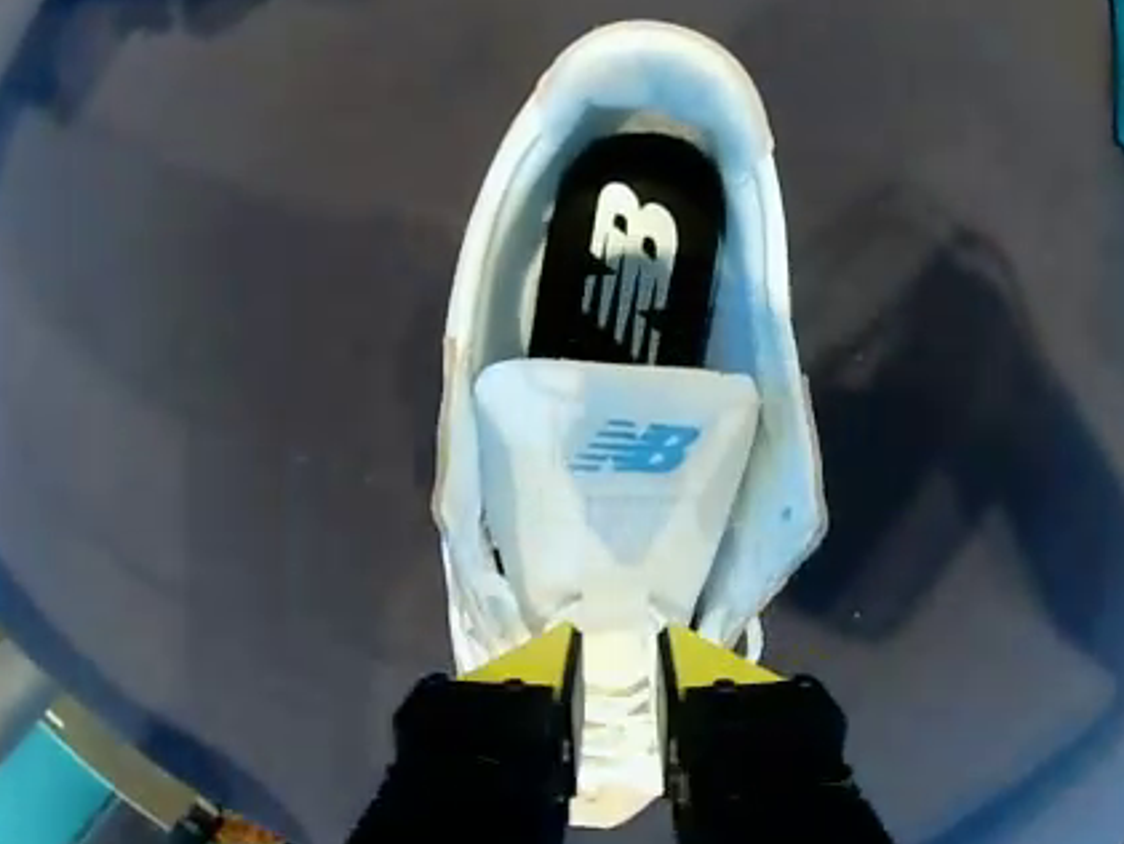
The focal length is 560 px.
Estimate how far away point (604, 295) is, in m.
0.178
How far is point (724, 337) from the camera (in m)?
0.163
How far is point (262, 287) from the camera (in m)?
0.208
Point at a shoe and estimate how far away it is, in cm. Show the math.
Pixel: (628, 468)
Edge pixels: (438, 449), (808, 396)
Size in pixels = sqrt((808 - 438)^2 + (449 - 396)^2) = 374 px
True size: about 8.9 cm
Distance = focal length * true size / size in pixels = 560 * 8.9 / 374 = 13.3 cm
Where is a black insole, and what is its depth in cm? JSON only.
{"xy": [642, 201], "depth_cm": 17.2}
